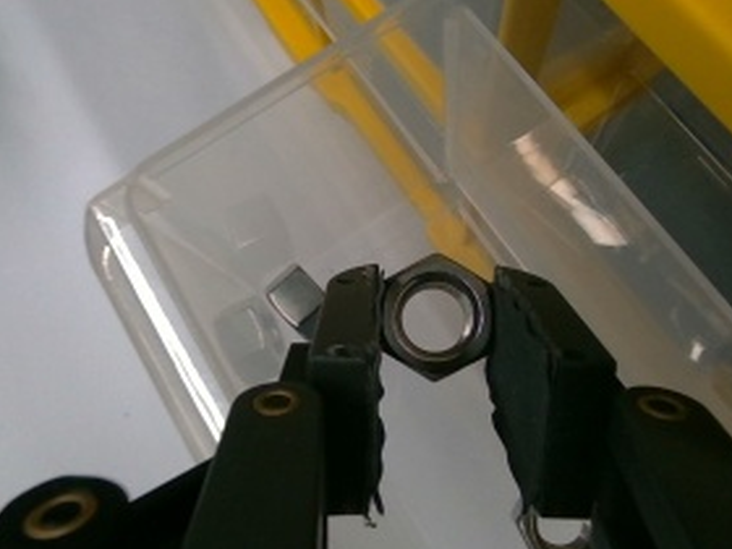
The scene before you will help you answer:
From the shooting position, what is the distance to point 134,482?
0.278 m

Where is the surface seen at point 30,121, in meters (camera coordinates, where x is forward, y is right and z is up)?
(0.344, -0.202, 0.092)

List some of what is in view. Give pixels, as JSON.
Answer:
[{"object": "silver hexagonal steel nut", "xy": [435, 317]}, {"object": "clear plastic drawer", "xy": [257, 218]}]

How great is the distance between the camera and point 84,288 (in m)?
0.309

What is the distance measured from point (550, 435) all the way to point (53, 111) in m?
0.365

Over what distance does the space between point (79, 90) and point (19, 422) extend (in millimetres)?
195

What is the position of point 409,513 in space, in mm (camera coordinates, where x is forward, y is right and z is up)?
(261, 20, -110)

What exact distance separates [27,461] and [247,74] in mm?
239

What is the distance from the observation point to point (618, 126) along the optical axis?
0.685ft

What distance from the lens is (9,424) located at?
0.961ft

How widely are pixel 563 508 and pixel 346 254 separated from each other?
9.08 inches

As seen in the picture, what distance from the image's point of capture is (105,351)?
0.298m

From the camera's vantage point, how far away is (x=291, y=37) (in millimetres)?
312

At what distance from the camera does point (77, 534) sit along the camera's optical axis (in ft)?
0.176

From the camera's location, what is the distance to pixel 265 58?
1.109 ft

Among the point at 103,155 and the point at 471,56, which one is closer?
the point at 471,56

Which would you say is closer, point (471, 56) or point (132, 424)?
point (471, 56)

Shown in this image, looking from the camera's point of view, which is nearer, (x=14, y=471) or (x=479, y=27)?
(x=479, y=27)
